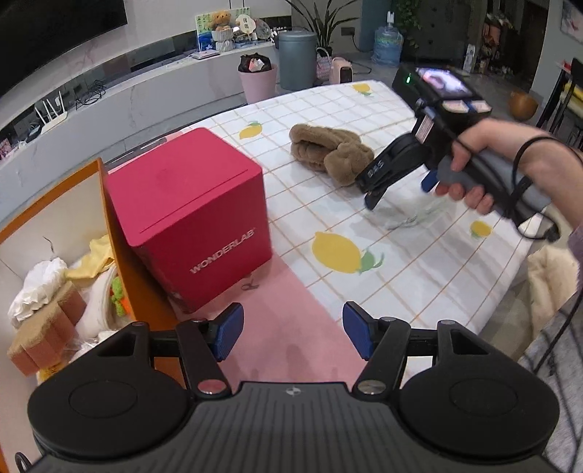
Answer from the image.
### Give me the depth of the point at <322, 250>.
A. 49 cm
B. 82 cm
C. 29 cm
C. 29 cm

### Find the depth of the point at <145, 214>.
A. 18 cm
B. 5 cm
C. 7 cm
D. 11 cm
A. 18 cm

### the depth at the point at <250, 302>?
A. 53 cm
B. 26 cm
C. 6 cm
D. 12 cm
B. 26 cm

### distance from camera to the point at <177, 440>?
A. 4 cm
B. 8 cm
A. 4 cm

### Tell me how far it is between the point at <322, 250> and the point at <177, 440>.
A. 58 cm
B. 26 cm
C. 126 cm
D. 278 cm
B. 26 cm

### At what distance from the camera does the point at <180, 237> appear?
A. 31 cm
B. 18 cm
B. 18 cm

